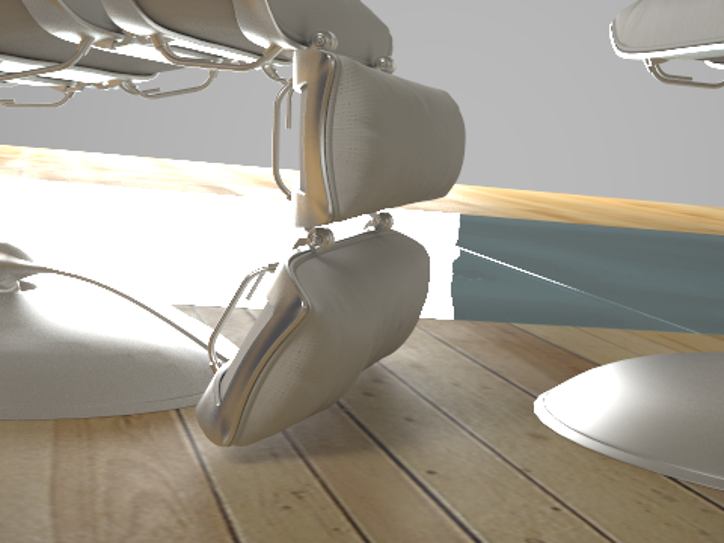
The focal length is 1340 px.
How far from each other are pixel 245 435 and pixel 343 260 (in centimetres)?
22

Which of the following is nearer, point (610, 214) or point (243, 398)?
point (243, 398)

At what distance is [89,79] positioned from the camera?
1345mm

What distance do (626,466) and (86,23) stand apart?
1.81ft

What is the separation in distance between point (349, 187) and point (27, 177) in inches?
132

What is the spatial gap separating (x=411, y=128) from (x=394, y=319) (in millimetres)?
253

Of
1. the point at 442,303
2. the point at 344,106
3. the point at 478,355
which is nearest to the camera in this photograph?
the point at 344,106

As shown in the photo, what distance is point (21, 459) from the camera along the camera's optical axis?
95cm

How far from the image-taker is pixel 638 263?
10.1 feet

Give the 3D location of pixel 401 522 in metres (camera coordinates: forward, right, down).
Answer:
(0.88, 0.03, 0.16)

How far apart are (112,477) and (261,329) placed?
0.46ft

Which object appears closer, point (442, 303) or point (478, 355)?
point (478, 355)

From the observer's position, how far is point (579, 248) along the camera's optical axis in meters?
3.37

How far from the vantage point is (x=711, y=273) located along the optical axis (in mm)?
2969

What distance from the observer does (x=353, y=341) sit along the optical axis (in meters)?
1.04

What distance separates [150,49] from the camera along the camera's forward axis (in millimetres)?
1192

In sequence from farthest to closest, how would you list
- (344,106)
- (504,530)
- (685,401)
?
(685,401), (344,106), (504,530)

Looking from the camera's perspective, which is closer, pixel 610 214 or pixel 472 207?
pixel 472 207

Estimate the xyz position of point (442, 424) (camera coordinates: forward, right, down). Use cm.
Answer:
(118, 7, 13)

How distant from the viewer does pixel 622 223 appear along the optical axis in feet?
15.5

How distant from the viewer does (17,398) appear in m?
1.07

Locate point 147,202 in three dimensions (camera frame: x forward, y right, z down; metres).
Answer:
(3.52, -0.56, -0.18)

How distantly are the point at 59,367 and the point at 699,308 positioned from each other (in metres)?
1.40
